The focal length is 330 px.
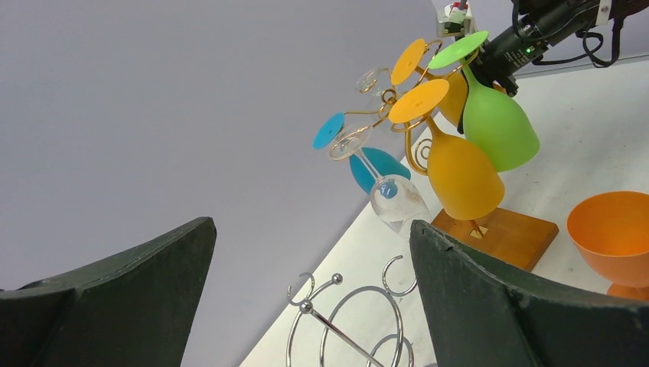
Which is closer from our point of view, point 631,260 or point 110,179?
point 631,260

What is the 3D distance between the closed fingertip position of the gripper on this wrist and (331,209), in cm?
73.2

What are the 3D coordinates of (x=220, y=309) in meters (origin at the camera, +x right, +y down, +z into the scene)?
(-0.237, 0.281, 0.763)

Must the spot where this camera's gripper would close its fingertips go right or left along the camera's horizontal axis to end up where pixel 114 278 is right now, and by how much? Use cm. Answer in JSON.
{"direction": "left", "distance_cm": 4.5}

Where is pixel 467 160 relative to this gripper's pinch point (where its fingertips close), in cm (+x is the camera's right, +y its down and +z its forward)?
(17.8, -5.0, 24.6)

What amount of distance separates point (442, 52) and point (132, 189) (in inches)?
23.09

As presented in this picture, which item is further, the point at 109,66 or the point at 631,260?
the point at 109,66

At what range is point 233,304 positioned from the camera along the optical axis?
779 mm

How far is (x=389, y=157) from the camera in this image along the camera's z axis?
1.826ft

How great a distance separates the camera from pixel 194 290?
126 mm

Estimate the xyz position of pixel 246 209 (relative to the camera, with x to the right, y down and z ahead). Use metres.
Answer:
(-0.175, 0.051, 0.759)

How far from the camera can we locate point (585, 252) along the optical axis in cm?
33.7

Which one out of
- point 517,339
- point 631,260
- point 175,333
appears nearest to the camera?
point 517,339

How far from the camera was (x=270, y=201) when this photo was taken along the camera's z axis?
2.579 feet

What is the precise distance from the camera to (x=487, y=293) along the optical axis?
79 mm

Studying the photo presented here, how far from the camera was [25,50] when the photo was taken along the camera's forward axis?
1.682ft

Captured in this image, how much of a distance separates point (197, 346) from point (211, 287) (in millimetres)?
145

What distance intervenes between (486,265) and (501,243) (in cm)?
53.9

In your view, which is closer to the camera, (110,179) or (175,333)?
(175,333)

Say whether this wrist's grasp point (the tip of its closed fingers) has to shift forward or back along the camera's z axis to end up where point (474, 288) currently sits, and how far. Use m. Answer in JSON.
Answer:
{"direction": "back", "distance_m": 0.064}

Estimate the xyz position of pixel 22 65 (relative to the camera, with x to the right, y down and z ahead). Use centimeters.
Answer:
(-47.1, -19.2, 51.4)

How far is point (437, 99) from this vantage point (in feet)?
1.15

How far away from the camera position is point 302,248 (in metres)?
0.85

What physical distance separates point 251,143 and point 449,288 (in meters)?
0.68

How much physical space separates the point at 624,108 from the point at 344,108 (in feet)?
1.83

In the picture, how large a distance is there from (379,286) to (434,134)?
39.9 centimetres

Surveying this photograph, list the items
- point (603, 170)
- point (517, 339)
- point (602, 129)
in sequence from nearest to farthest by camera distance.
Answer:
1. point (517, 339)
2. point (603, 170)
3. point (602, 129)
